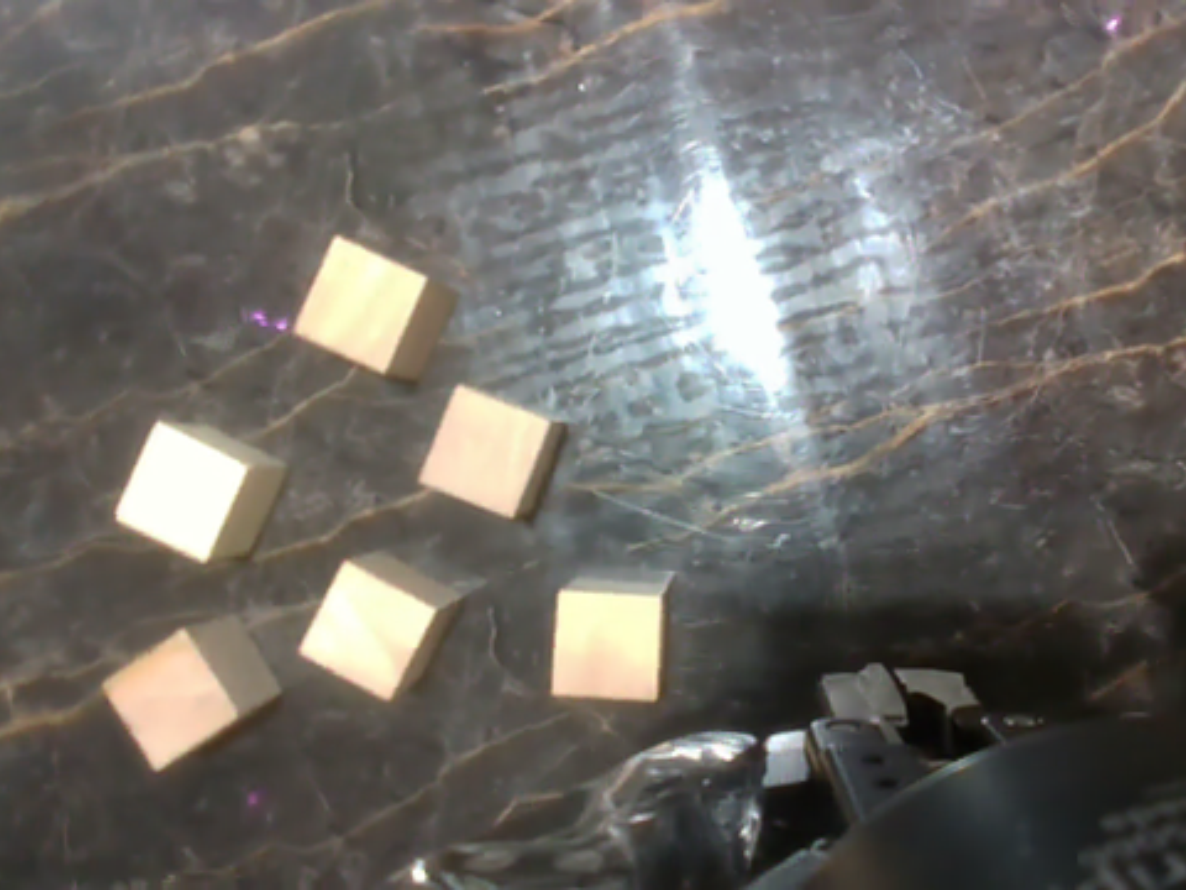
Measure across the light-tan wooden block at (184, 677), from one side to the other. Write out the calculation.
Actual size: about 3.0 cm
Edges: (163, 644), (221, 733)
Size in pixels = sqrt((221 - 163)^2 + (733 - 644)^2) = 106 px
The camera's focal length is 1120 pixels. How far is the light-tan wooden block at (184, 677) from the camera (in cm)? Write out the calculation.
Depth = focal length * actual size / size in pixels = 1120 * 3.0 / 106 = 31.7 cm
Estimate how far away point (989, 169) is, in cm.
33.8
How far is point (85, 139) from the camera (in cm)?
35.2
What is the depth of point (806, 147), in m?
0.341
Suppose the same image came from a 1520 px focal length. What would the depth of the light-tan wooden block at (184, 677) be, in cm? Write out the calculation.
Depth = focal length * actual size / size in pixels = 1520 * 3.0 / 106 = 43.0 cm
